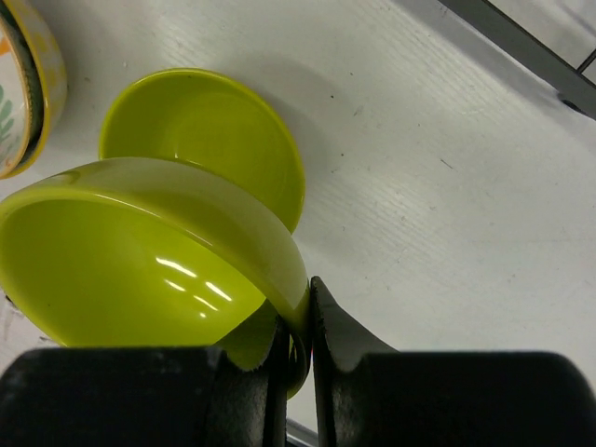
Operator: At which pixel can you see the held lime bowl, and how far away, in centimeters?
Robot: <141, 262>, 16.9 cm
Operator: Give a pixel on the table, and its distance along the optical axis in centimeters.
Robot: <447, 186>, 22.8 cm
